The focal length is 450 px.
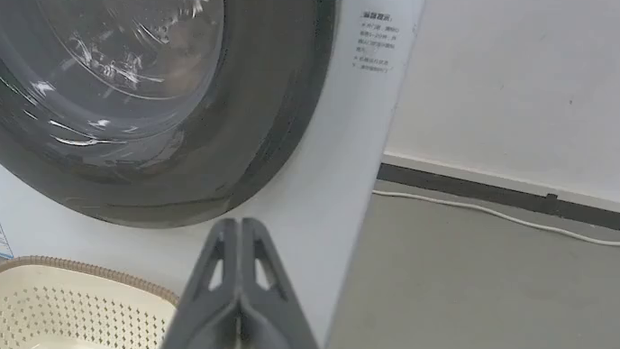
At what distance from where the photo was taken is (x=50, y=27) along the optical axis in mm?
476

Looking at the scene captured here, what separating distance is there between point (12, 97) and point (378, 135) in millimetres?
410

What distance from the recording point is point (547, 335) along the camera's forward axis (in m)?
0.77

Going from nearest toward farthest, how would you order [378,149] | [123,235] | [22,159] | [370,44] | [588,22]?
[370,44], [378,149], [22,159], [123,235], [588,22]

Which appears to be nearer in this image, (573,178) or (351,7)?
(351,7)

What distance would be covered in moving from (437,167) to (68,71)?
2.570 ft

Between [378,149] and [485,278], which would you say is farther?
[485,278]

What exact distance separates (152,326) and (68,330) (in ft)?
0.48

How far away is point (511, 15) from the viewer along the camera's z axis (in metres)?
0.86

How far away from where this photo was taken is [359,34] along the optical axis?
377mm

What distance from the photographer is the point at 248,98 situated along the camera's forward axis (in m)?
0.38

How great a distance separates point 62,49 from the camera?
48.9cm

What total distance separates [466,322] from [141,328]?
52.6 cm

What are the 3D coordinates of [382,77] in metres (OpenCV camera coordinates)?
(0.058, -0.080, 0.390)

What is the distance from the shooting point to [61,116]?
19.11 inches

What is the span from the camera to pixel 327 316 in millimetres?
566

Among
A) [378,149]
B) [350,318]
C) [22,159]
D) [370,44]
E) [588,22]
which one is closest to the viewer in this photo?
[370,44]

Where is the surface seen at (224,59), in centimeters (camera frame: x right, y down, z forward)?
(-7.2, -9.7, 37.4)

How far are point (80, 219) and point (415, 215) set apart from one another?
0.68 meters

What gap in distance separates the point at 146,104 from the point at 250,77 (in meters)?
0.19

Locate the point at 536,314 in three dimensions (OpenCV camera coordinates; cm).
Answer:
(38.1, 23.9, 80.7)

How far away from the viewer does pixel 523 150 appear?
981mm

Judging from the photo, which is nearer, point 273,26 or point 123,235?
point 273,26
